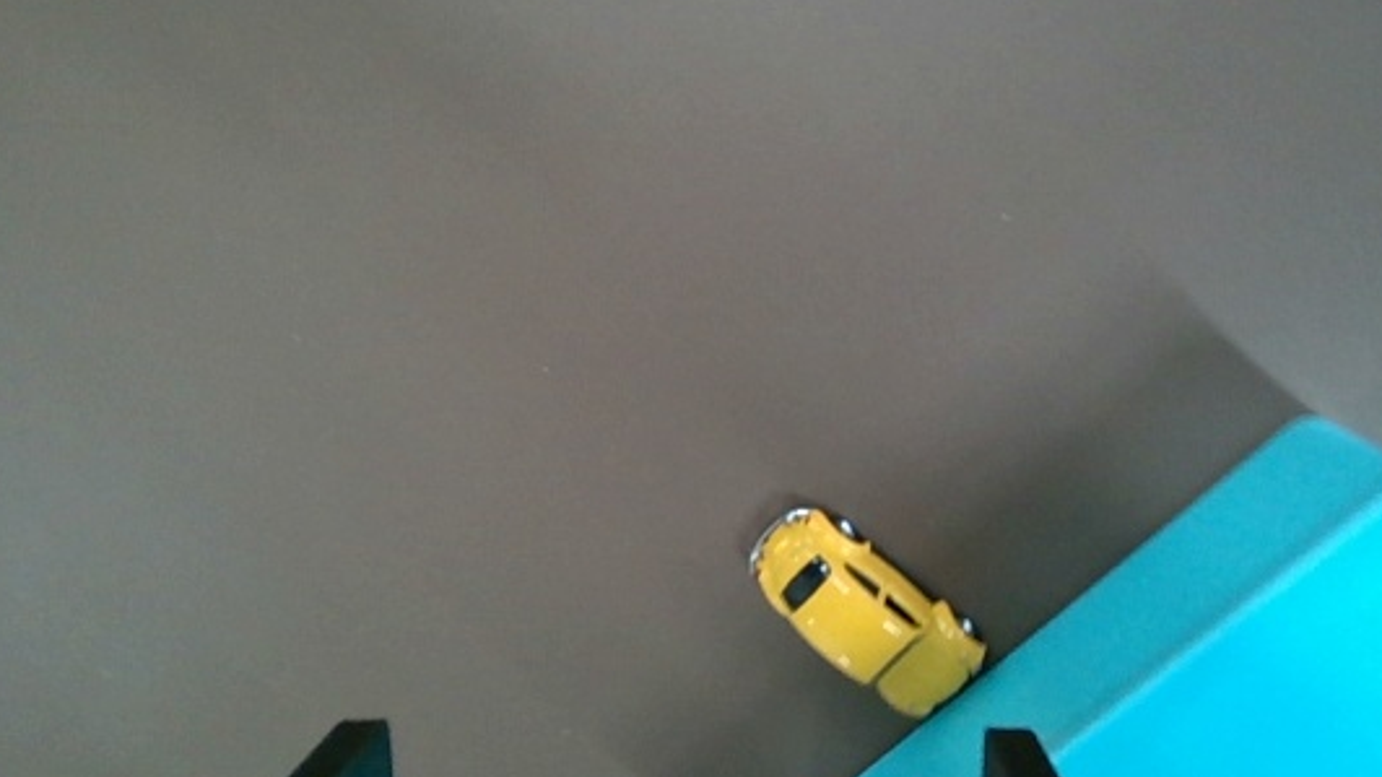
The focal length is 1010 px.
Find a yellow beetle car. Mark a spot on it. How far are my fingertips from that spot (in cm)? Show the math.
Where the fingertips would meet: at (696, 749), depth ~ 16.4 cm
Yellow beetle car: at (868, 619), depth ~ 41.1 cm
Ahead = object depth - fingertip depth = 41.1 - 16.4 = 24.7 cm
Right of the fingertips ~ 5.4 cm
Down from the fingertips ~ 3.7 cm
Distance = sqrt(ahead**2 + right**2 + down**2) = sqrt(24.7**2 + 5.4**2 + 3.7**2) = 25.6 cm
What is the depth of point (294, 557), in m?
0.48
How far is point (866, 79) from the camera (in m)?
0.39
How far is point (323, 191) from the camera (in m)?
0.44
